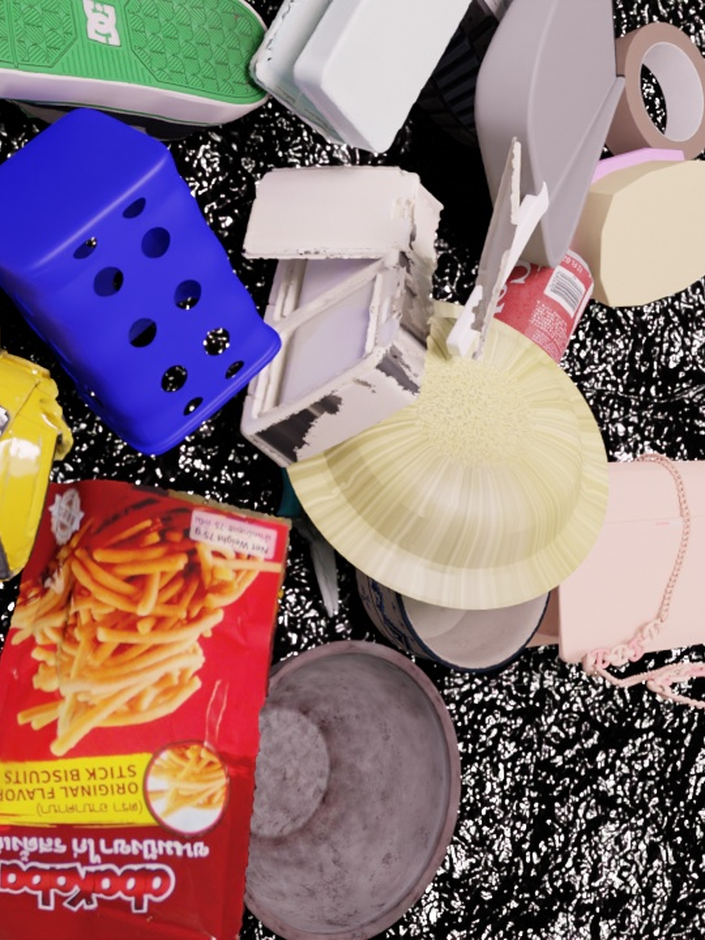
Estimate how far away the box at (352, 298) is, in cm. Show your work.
Opposite edges: (290, 168), (288, 466)
Real size ≈ 13.8 cm
Apparent size = √((290 - 288)² + (466 - 168)²) = 298 px
Focal length ≈ 1200 px
Distance = focal length · real size / apparent size = 1200 · 13.8 / 298 = 55.6 cm
